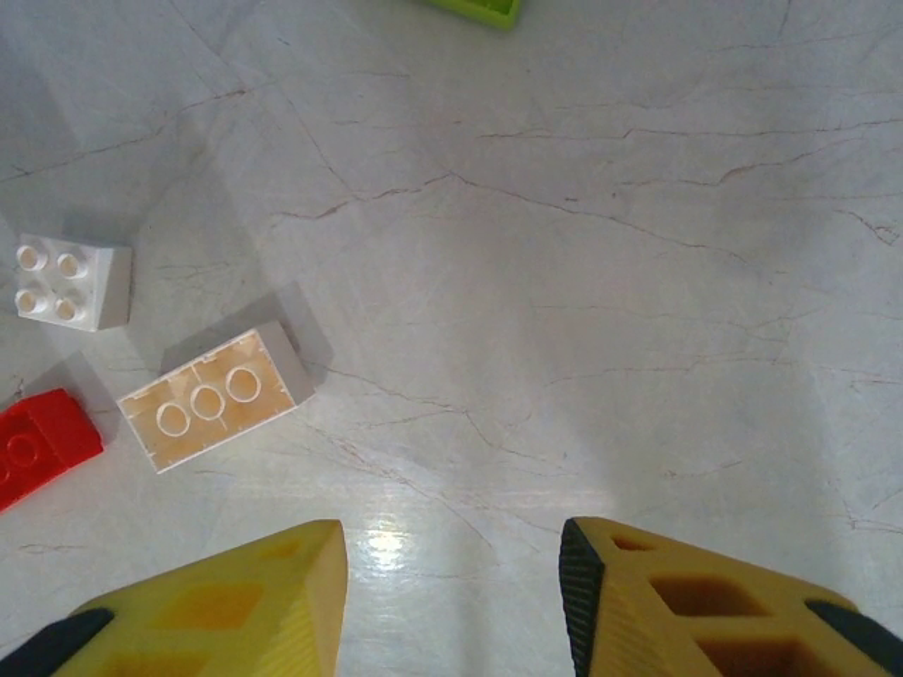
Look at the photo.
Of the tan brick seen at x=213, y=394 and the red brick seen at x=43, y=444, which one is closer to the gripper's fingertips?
the tan brick
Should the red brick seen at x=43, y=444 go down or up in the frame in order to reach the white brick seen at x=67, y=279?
up
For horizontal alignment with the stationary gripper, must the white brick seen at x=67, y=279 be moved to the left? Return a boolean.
false
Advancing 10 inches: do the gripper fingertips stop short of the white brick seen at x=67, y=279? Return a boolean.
false
